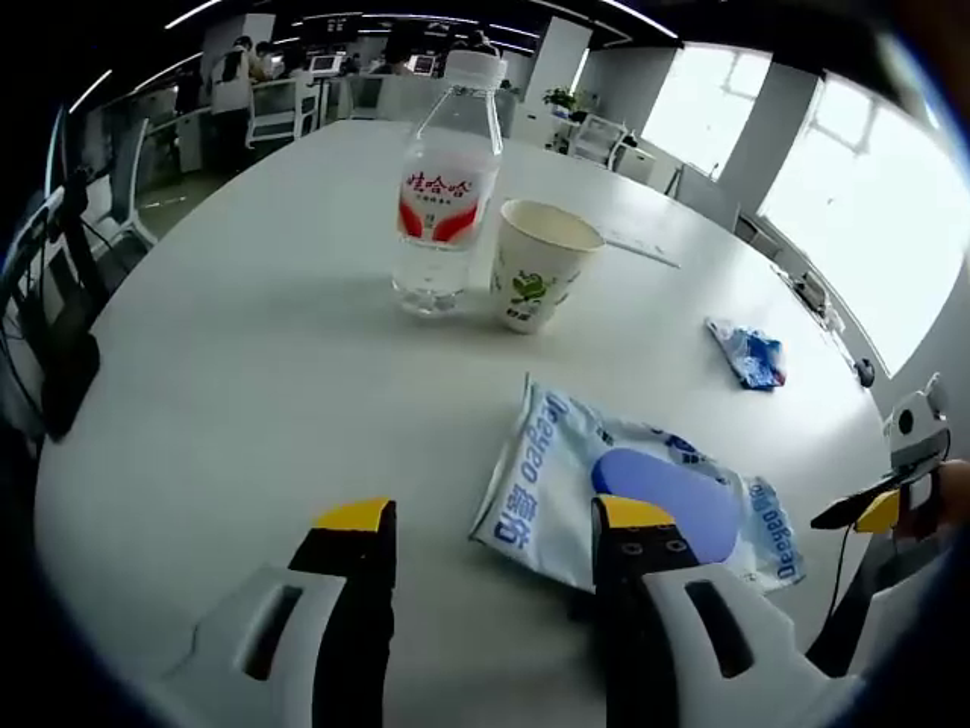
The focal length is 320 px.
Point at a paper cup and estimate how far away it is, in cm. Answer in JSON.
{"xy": [543, 249], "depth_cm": 17.6}
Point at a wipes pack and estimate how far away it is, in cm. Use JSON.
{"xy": [567, 451], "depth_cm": 15.9}
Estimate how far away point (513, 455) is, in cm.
14.2
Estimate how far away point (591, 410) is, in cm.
18.8
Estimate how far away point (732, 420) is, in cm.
24.0
